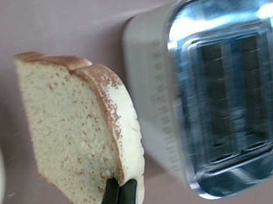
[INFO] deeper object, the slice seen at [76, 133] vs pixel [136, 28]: Pixel [136, 28]
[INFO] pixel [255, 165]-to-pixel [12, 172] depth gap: 8 centimeters
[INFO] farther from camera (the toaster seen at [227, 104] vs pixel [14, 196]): Pixel [14, 196]
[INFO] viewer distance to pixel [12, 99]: 42 centimeters
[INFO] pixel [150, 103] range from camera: 39 centimeters
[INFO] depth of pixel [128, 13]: 45 centimeters
